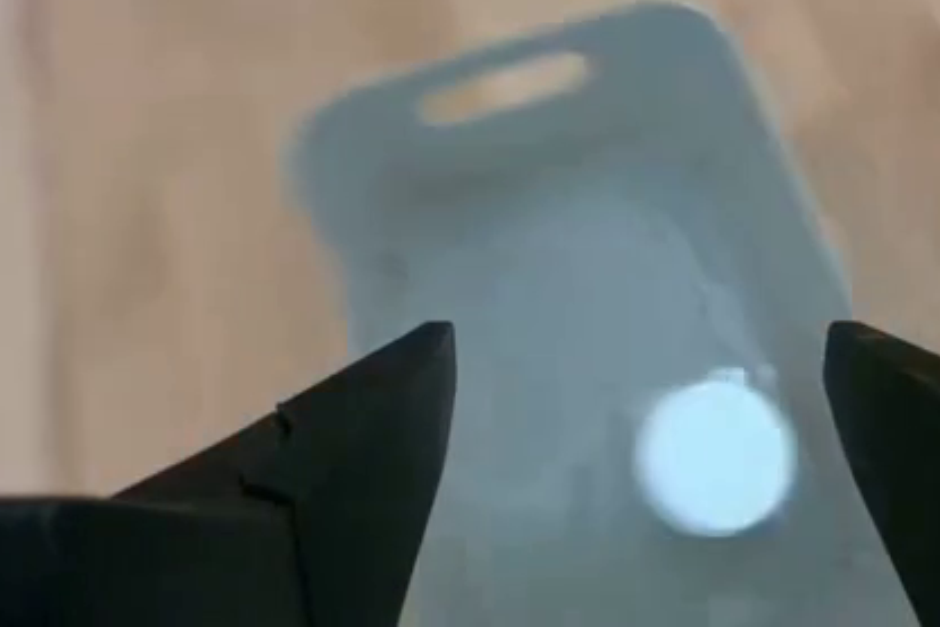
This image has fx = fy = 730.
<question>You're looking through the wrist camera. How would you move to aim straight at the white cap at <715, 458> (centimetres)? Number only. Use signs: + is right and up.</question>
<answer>[3.6, -9.3]</answer>
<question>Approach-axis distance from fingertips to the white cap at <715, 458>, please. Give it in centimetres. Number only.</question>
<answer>9.2</answer>
